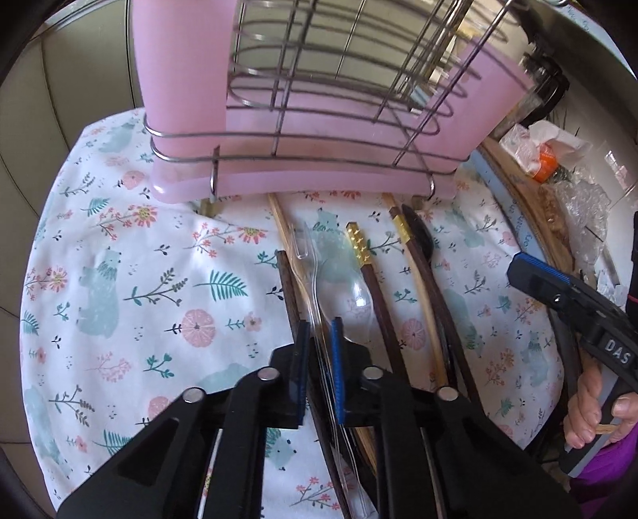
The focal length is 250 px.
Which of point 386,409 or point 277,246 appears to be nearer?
point 386,409

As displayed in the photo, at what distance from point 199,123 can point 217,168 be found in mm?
31

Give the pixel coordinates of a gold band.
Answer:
(403, 232)

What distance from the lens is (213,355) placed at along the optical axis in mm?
120

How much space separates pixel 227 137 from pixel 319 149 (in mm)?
65

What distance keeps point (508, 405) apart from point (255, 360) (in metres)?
0.22

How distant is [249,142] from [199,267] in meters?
0.09

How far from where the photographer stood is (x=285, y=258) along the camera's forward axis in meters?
0.15

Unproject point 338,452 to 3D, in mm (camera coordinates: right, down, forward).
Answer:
(10, 103, 105)

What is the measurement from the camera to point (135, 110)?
0.18 meters

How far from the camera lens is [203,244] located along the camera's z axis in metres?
0.15

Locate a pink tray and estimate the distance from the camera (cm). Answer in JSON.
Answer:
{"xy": [319, 180], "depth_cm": 16.1}

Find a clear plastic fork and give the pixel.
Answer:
(309, 272)

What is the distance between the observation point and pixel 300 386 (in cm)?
7.5

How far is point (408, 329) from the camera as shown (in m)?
0.16

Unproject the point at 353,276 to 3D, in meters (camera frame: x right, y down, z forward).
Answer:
(0.023, 0.009, 0.163)

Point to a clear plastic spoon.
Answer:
(351, 296)

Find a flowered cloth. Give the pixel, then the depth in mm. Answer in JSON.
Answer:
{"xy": [132, 288], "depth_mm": 120}

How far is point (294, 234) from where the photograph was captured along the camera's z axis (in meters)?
0.16

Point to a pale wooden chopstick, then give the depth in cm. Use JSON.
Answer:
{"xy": [283, 228], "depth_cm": 15.9}

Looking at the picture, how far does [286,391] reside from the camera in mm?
75

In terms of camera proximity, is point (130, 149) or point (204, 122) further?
point (130, 149)
